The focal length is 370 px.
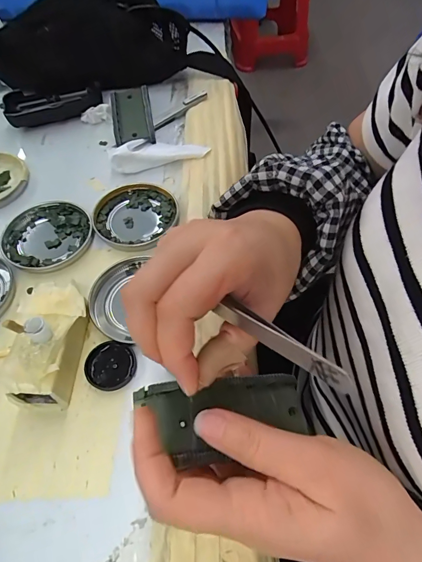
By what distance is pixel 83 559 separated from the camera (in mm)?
207

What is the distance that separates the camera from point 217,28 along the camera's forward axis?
0.576 meters

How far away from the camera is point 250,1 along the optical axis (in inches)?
21.65

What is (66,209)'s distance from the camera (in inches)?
13.87

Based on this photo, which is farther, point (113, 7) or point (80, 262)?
point (113, 7)

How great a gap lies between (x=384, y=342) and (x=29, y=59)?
1.642ft

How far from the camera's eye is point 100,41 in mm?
439

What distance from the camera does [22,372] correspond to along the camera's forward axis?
0.233 metres

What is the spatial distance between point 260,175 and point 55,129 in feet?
1.030

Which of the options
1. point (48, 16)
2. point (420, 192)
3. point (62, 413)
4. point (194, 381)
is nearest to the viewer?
point (194, 381)

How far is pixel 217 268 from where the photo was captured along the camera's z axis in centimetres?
16.4

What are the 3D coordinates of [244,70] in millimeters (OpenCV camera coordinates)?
(177, -1126, 1957)

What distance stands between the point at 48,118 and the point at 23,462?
0.377 meters

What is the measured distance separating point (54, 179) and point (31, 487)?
1.085 ft

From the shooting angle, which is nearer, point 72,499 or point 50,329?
point 72,499

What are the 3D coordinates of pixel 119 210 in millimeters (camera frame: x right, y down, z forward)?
(-88, -68, 354)

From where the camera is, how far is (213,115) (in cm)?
43.0

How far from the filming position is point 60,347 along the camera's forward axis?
243 millimetres

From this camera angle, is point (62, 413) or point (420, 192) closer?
point (420, 192)

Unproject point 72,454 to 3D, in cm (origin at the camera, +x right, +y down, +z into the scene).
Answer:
(-9.0, 11.3, 23.8)

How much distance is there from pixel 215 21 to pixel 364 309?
56.5cm

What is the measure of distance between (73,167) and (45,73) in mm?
135

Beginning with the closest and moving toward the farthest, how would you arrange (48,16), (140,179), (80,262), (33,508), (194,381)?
(194,381)
(33,508)
(80,262)
(140,179)
(48,16)
